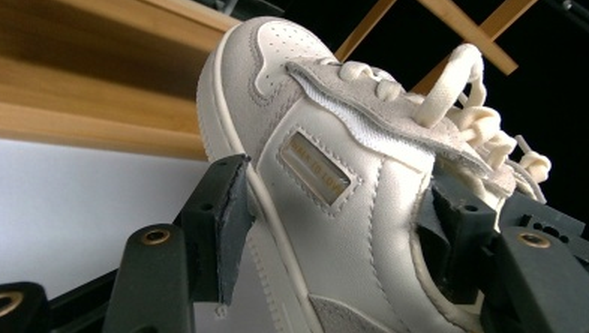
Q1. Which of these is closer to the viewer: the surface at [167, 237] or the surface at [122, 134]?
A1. The surface at [167, 237], by the look of it.

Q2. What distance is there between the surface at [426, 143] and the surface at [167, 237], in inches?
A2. 2.9 inches

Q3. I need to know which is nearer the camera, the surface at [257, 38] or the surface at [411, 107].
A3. The nearer one is the surface at [411, 107].

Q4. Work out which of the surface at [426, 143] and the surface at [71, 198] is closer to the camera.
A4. The surface at [426, 143] is closest.

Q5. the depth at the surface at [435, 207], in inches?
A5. 3.4 inches or so.

